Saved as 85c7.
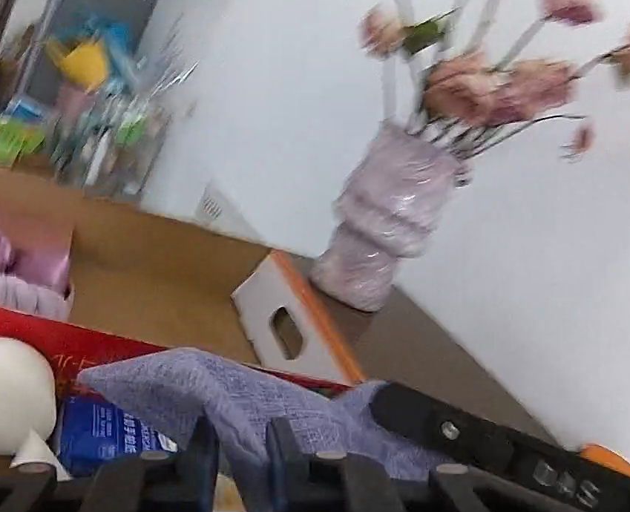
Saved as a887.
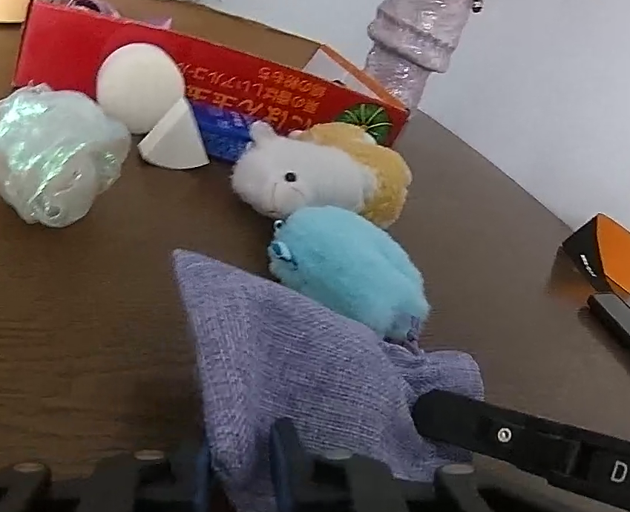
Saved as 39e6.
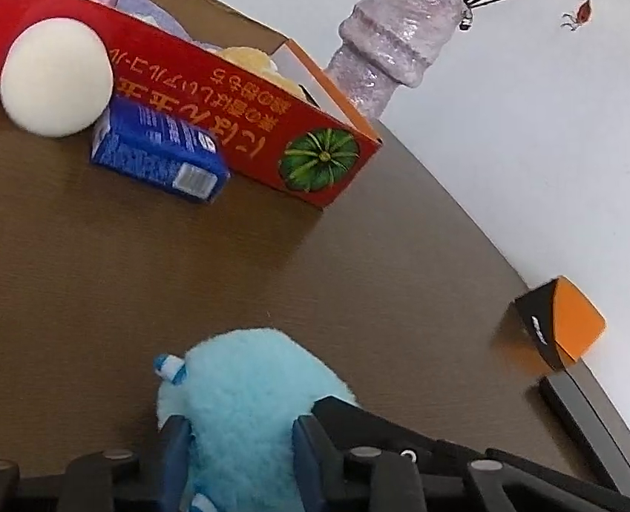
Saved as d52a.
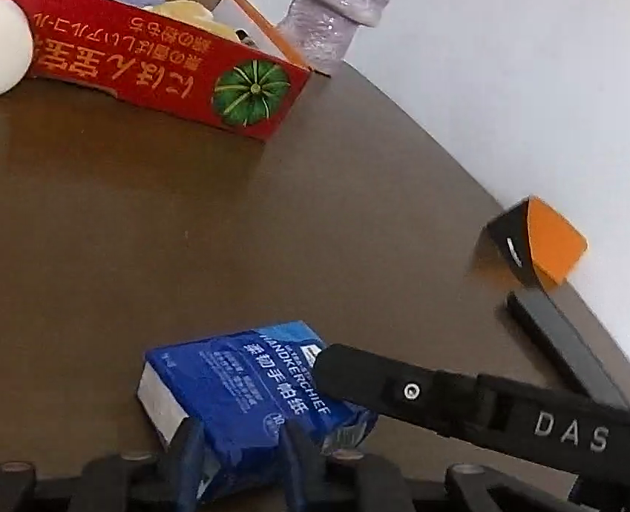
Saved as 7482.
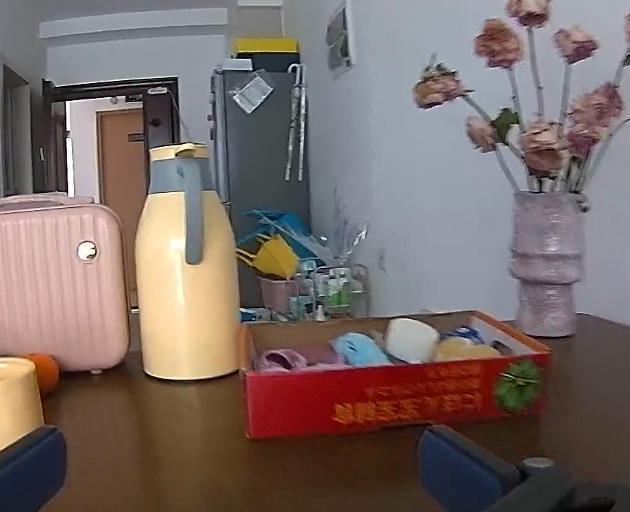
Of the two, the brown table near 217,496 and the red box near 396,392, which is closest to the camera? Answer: The brown table.
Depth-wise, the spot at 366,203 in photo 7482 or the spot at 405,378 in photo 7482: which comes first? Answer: The spot at 405,378 in photo 7482.
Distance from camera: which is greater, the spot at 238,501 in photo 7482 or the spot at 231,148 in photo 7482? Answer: The spot at 231,148 in photo 7482.
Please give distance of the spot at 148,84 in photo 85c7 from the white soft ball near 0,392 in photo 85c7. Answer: Around 247.2 cm.
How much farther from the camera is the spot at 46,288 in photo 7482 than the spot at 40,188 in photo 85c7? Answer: 23.2 cm.
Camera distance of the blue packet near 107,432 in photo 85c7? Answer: Around 28.2 cm.
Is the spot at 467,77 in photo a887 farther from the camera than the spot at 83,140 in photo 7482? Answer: No.
